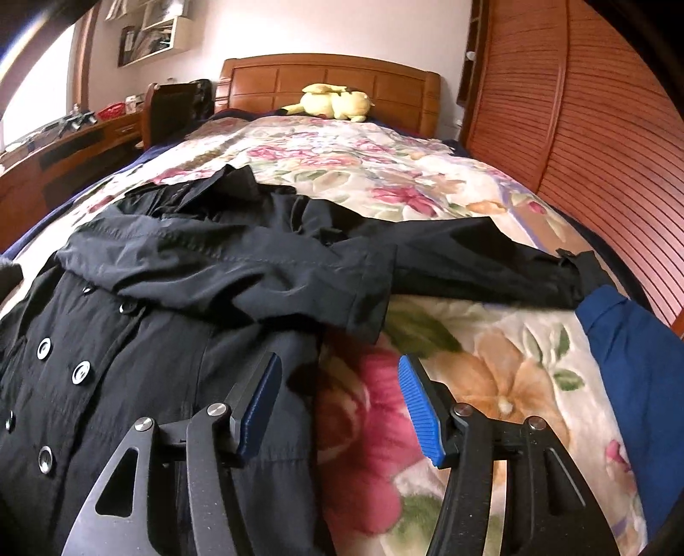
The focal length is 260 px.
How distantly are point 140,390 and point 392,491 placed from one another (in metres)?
0.176

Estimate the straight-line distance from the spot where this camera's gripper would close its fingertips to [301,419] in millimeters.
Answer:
50

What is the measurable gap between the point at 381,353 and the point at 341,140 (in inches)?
38.88

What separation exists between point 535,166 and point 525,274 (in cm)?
64.5

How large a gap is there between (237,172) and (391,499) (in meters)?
0.453

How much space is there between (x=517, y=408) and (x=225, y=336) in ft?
0.749

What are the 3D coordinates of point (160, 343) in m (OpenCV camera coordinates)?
(-0.140, 0.040, 0.171)

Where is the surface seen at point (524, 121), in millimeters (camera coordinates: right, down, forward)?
(657, -610, 631)

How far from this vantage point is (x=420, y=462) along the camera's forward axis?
0.447 feet

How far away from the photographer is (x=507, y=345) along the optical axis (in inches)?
8.20

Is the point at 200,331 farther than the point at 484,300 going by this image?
No

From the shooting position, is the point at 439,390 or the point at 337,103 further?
the point at 337,103

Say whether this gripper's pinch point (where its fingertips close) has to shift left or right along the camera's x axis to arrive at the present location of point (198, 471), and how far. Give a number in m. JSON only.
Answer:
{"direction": "left", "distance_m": 0.034}

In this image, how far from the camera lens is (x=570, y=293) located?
257mm

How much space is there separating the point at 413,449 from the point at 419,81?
180.2 cm

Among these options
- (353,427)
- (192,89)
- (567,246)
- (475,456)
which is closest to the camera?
(475,456)

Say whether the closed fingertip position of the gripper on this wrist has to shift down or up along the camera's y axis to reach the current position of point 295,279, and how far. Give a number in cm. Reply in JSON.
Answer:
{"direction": "up", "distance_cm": 4.6}

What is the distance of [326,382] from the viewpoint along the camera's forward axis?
179 millimetres

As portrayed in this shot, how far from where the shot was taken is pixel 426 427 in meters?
0.074

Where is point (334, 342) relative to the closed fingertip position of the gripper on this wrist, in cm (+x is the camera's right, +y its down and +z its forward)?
(-0.6, 0.3, 7.6)

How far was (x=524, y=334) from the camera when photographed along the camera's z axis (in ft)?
0.718

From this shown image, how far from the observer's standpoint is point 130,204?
1.157 ft

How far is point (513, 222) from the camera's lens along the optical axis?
0.384 m

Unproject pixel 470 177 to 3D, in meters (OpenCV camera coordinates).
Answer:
(0.302, -0.267, 0.530)

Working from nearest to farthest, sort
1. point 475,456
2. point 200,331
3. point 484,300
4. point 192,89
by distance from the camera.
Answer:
point 475,456, point 200,331, point 484,300, point 192,89

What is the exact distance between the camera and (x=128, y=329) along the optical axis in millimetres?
176

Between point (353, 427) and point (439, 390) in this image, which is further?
point (353, 427)
